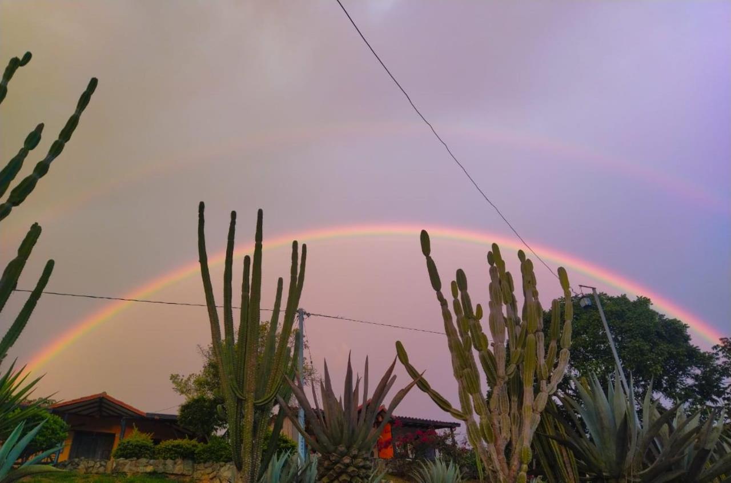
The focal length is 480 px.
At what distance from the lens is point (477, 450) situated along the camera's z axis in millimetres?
5418

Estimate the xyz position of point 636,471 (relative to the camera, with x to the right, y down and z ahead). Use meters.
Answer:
(2.54, 2.16, 4.46)

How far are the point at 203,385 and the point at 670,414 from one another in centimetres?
2274

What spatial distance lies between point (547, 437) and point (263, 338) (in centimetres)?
1964

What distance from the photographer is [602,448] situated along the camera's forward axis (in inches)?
186

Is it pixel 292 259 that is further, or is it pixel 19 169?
pixel 292 259

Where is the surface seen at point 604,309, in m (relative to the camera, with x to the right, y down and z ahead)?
(13.41, 3.83, 26.66)

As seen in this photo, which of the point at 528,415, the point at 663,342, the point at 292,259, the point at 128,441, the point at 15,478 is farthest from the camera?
the point at 663,342

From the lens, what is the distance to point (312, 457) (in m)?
6.02

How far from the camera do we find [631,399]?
4.64 metres

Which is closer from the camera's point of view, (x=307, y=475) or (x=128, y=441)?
(x=307, y=475)

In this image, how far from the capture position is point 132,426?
2153 centimetres

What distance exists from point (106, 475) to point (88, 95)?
13.7 meters

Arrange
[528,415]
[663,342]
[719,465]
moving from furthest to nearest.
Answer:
[663,342] > [528,415] > [719,465]

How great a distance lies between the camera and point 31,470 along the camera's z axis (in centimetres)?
233

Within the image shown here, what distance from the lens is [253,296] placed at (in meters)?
5.43

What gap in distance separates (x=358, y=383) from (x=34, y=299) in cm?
332

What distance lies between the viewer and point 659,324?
26.0 metres

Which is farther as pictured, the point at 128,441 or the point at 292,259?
the point at 128,441

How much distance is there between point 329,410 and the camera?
5137 mm

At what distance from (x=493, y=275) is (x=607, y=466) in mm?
2558

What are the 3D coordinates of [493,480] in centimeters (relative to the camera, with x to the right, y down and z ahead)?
(137, 256, 508)

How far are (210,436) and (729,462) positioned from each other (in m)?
17.5
